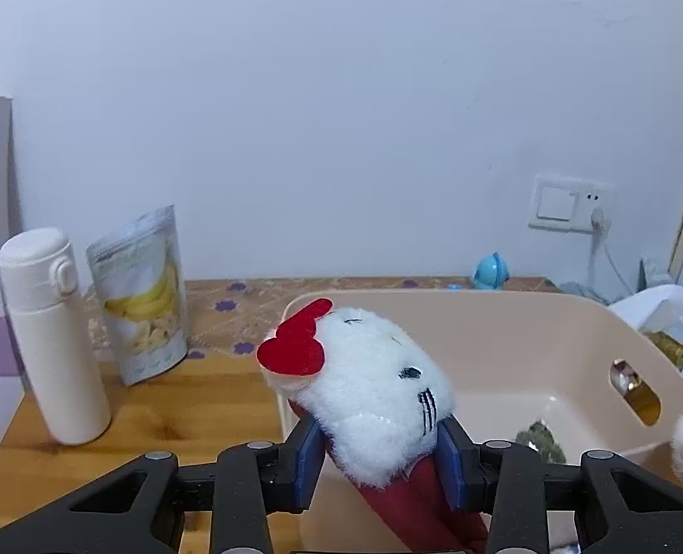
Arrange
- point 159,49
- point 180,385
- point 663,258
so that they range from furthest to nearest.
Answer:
point 663,258, point 159,49, point 180,385

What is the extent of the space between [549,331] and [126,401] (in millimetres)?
417

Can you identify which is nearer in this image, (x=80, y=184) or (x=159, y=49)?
(x=159, y=49)

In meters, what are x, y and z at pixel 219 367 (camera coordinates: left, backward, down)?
(0.130, -0.475, 0.093)

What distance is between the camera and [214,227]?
25.09 inches

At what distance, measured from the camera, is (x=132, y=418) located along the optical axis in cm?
39.0

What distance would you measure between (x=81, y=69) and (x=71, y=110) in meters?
0.06

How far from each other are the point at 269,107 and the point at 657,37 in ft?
2.20

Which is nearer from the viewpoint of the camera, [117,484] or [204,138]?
[117,484]

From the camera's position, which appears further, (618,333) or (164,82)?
(164,82)

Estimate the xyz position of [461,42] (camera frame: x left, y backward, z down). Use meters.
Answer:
(-0.160, -0.581, -0.332)

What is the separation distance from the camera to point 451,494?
10.5cm

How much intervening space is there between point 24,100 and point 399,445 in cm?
66.6

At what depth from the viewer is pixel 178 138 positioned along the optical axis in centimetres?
57.7

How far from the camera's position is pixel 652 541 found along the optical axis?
51 mm

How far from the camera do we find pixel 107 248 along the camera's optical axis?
15.30 inches

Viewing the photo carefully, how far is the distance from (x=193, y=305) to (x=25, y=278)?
0.31m

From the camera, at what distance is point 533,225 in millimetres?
721

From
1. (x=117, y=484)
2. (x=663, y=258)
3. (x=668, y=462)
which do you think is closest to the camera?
(x=117, y=484)

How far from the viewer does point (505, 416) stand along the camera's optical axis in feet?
1.36

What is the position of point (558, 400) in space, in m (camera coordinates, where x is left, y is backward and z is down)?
(-0.220, -0.428, 0.124)

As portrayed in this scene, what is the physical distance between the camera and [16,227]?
0.57 meters

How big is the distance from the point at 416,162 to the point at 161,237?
370 millimetres
